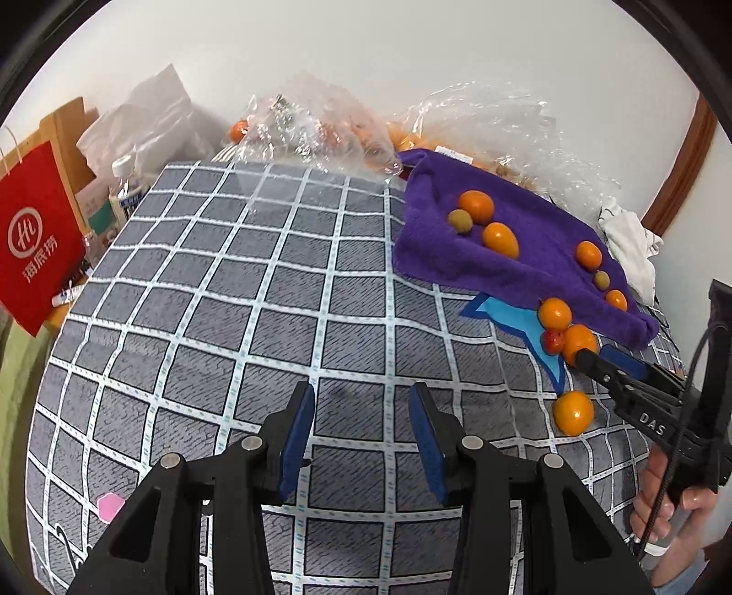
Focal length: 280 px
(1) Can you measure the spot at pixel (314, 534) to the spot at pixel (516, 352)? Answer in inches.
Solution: My estimate is 7 in.
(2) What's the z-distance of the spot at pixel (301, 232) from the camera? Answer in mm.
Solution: Looks like 221 mm.
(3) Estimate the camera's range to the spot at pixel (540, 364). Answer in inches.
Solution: It's 8 in away.
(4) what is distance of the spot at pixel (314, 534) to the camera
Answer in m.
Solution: Close to 0.10 m.
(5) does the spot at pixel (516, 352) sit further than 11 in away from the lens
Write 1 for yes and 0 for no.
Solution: 0
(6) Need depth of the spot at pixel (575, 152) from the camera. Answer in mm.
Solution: Roughly 340 mm.
